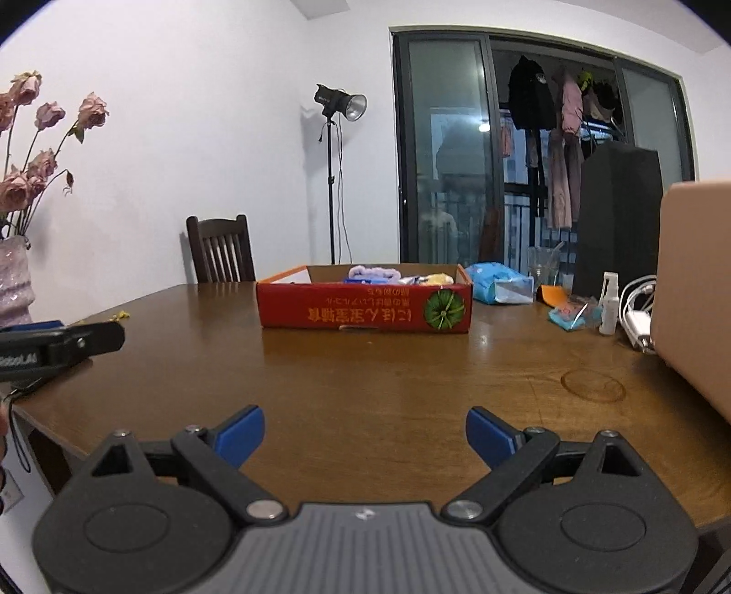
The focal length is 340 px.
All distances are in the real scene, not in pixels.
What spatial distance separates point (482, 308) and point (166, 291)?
34.91 inches

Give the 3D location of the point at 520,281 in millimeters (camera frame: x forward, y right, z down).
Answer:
(612, 299, -96)

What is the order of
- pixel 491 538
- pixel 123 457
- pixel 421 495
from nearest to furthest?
pixel 491 538
pixel 123 457
pixel 421 495

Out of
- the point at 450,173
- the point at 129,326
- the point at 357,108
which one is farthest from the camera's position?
the point at 450,173

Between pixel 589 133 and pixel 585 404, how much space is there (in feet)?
11.472

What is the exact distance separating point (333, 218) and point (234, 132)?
0.842 meters

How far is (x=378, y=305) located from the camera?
47.5 cm

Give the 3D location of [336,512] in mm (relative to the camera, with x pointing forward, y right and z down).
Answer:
(55, -5, 33)

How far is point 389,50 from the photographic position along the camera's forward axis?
1691 mm

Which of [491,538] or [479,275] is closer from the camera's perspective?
[491,538]

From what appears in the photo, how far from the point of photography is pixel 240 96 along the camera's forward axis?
47.85 inches

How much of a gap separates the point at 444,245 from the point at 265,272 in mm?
1212

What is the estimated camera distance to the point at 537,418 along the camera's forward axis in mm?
257

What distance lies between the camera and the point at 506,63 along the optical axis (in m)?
2.142

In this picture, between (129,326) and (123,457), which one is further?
(129,326)

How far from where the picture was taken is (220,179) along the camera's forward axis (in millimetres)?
1215

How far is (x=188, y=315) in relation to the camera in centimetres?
62.2

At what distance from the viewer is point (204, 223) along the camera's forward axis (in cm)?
109.3

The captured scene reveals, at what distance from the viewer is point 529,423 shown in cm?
25.1

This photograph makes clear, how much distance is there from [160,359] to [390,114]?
2.063 meters

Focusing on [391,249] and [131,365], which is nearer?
[131,365]

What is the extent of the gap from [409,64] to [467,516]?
2522 mm

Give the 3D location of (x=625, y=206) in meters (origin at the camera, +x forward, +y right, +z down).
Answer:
(0.423, 0.439, -0.211)
